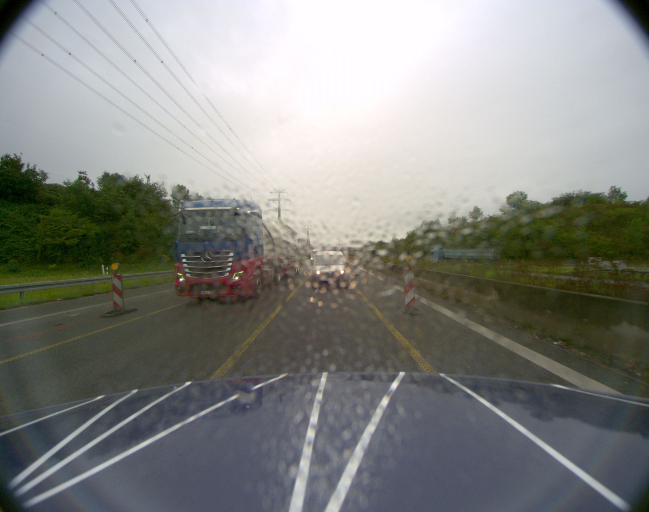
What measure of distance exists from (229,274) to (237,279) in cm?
28

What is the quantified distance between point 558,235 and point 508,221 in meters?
12.7

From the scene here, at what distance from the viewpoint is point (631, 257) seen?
3972cm

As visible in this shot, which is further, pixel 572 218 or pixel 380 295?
pixel 572 218

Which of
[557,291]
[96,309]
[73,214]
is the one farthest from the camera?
[73,214]

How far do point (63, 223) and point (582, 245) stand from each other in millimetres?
80151

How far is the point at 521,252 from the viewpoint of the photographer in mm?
48224

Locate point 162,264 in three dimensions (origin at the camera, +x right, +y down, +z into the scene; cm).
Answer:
(-2349, 88, 3275)

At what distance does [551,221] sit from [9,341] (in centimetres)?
6864

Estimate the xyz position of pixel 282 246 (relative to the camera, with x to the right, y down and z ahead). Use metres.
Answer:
(-2.63, -0.74, 13.71)

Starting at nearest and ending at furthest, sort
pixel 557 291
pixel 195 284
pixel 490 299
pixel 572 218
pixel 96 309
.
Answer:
pixel 557 291 → pixel 490 299 → pixel 195 284 → pixel 96 309 → pixel 572 218

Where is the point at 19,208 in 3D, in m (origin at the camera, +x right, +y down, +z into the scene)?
(-38.07, -6.16, 28.33)

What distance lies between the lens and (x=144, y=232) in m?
34.3

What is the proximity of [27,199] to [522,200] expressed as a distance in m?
101

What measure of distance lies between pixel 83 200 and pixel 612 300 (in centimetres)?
4541

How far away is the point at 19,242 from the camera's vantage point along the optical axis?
2537cm

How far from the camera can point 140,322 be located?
245 inches

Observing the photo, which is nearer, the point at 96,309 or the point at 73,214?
the point at 96,309

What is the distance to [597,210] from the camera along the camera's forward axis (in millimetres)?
50740

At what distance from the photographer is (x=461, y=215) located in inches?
3119

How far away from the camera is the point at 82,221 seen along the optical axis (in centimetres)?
2762

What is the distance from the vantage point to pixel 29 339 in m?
5.06

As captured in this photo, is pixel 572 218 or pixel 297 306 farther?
pixel 572 218
